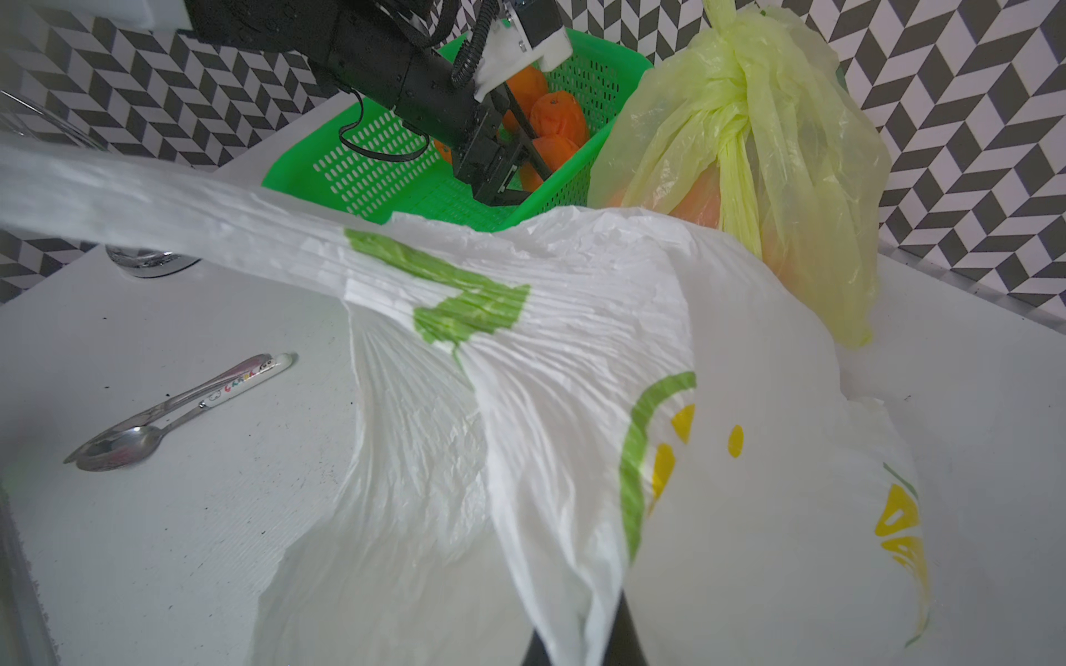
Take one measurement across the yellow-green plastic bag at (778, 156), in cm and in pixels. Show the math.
True size ≈ 19.5 cm
Endpoints: (641, 81), (877, 211)
Apparent size = √((877 - 641)² + (211 - 81)²) = 269 px
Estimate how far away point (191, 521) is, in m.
0.318
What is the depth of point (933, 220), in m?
0.337
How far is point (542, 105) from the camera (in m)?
0.447
